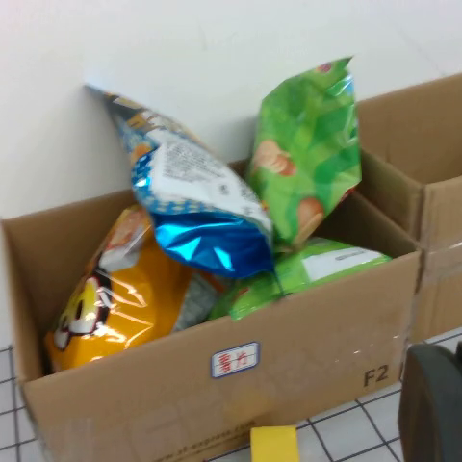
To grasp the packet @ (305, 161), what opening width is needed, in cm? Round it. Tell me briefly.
The span of the packet @ (305, 161) from edge to edge is 9 cm.
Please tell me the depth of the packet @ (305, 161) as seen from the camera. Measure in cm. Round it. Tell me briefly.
Measured from the camera, the packet @ (305, 161) is 48 cm away.
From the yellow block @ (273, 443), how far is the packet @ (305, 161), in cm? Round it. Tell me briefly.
Taking depth into account, the yellow block @ (273, 443) and the packet @ (305, 161) are 23 cm apart.
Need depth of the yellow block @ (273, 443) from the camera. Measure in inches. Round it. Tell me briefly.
In this image, the depth of the yellow block @ (273, 443) is roughly 18 in.
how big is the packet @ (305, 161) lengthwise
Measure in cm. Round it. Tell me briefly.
Tip to tip, the packet @ (305, 161) measures about 14 cm.
